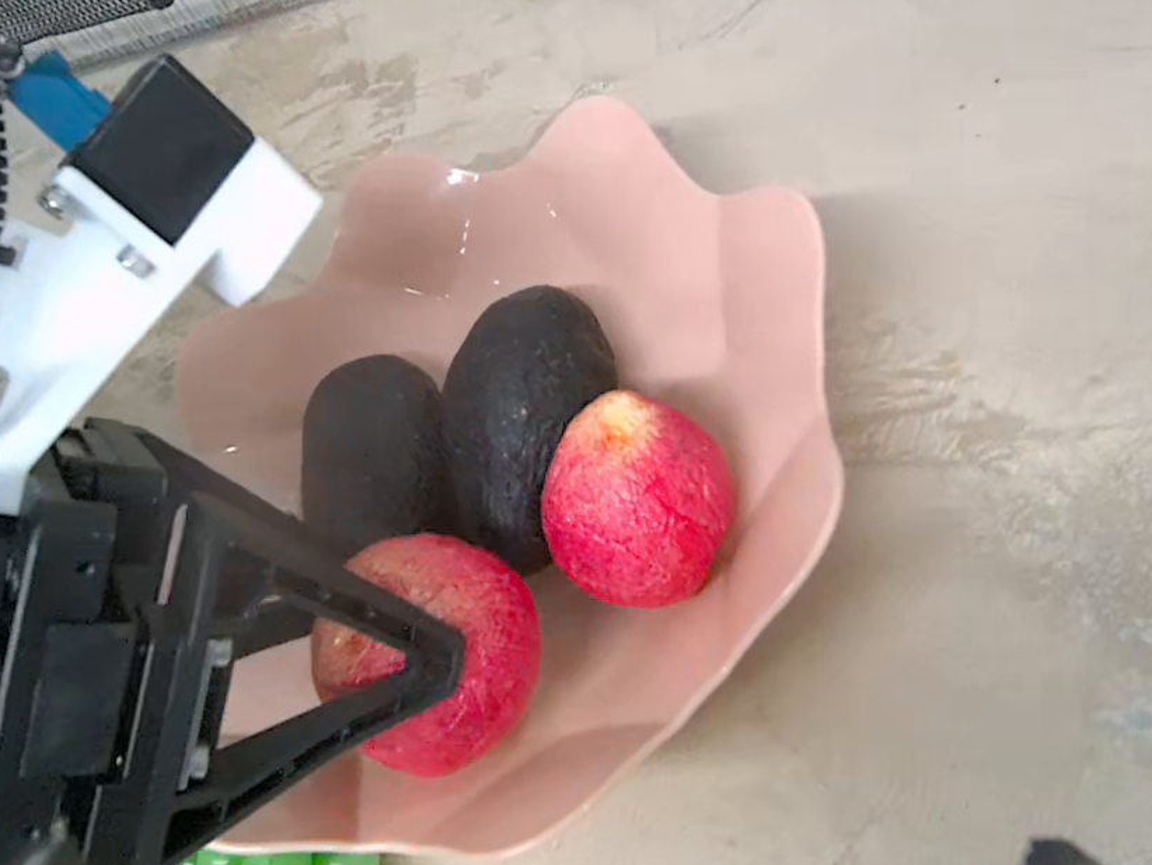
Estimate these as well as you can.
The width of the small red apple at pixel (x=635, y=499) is fifty-one millimetres.
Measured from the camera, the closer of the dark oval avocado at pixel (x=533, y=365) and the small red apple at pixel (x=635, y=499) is the small red apple.
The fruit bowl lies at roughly three hundred twenty-one millimetres from the camera.
